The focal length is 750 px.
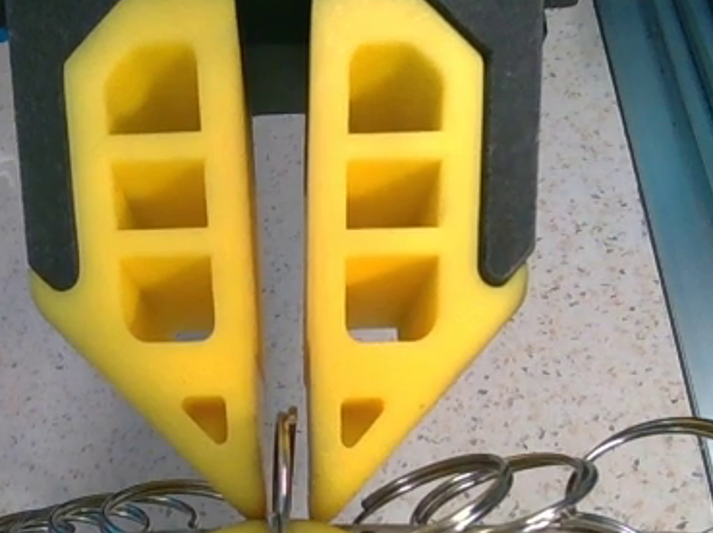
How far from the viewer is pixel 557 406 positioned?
1.059 feet

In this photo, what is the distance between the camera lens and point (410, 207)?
9.6cm

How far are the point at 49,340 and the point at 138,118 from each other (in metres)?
0.39

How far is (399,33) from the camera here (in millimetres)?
86

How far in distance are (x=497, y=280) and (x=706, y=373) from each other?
263mm

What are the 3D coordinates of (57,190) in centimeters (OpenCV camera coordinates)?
(-3.4, -0.9, 8.4)

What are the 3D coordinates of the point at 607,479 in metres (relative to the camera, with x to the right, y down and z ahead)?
(0.096, 0.082, 0.298)

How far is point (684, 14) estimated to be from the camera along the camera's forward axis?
1.447ft

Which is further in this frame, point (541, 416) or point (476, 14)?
point (541, 416)

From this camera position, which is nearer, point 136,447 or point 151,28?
point 151,28

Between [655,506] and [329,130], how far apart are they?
25.4 cm

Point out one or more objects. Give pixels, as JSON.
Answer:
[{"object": "keyring", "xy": [66, 528]}]

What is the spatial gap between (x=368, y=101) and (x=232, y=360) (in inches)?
1.42

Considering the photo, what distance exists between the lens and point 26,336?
1.468ft

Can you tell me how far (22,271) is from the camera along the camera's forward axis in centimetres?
48.7

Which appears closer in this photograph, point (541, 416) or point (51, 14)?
point (51, 14)

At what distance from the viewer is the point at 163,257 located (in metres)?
0.09

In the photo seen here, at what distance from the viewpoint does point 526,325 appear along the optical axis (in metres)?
0.35
